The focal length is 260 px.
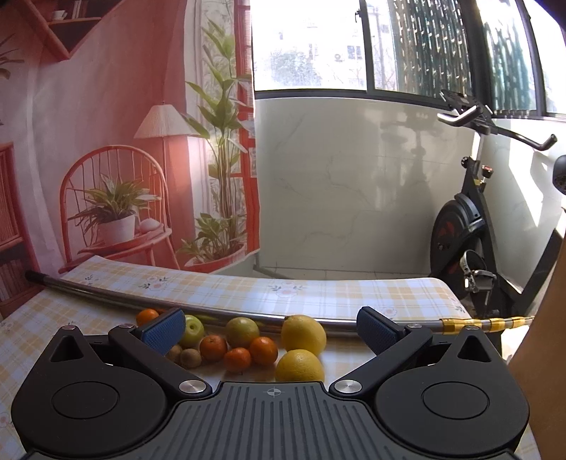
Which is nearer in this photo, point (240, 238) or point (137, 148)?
point (137, 148)

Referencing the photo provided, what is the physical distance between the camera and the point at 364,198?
1.35 metres

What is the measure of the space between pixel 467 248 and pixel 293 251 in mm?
951

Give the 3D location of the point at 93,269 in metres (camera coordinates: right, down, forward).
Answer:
(-0.470, 0.058, 0.581)

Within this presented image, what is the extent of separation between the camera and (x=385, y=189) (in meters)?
1.31

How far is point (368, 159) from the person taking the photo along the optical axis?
1269 mm

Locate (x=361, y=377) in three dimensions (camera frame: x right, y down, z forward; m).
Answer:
(0.024, 0.034, 0.061)

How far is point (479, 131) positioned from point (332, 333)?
97.0 centimetres

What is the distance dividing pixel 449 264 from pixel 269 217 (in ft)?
3.19

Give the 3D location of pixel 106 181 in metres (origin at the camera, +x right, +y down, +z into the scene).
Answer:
(-0.538, -0.215, 0.723)

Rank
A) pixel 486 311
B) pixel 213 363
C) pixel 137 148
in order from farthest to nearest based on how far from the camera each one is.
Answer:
pixel 137 148, pixel 486 311, pixel 213 363

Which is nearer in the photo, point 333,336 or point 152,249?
point 333,336

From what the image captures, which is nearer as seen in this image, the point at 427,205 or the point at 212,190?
the point at 212,190

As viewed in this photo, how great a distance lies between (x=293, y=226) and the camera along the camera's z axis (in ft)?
4.83

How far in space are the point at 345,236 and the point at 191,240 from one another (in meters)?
0.84

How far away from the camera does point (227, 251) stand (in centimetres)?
122.1

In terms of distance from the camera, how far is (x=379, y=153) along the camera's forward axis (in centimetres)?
124.7

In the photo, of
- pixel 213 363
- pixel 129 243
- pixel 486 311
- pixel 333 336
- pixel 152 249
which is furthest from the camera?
pixel 152 249

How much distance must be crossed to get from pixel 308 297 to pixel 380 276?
1128 mm

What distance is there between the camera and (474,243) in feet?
2.67

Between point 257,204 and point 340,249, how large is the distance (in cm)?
54.8

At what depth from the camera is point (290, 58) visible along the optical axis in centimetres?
122.2

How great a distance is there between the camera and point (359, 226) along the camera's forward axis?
1.42 metres
